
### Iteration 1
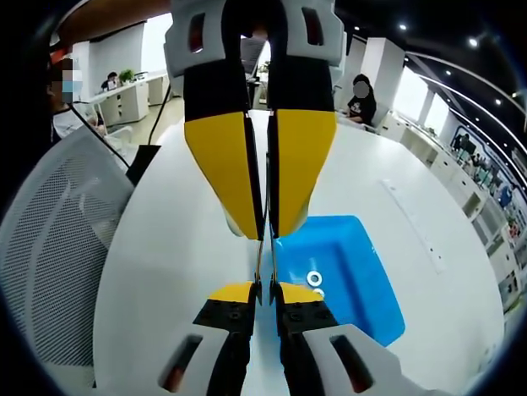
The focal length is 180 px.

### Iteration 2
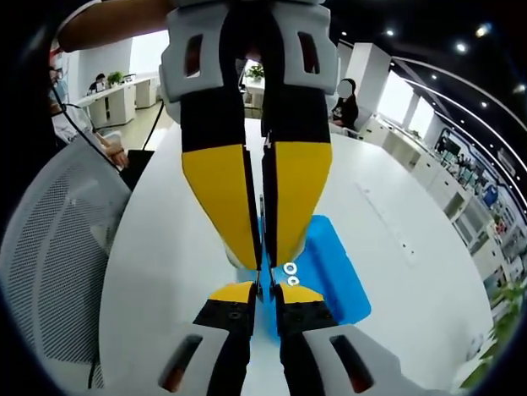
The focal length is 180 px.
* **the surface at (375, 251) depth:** 0.299 m
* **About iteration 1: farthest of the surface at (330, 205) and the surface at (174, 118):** the surface at (174, 118)
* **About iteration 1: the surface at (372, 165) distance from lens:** 0.470 m
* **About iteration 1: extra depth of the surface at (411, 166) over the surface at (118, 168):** 0.346 m
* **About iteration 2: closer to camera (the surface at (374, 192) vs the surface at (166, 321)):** the surface at (166, 321)
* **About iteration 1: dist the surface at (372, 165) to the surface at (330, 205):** 0.295 m
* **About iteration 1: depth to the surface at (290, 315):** 0.065 m
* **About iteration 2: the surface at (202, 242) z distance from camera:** 0.253 m
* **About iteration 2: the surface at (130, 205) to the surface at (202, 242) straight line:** 0.169 m
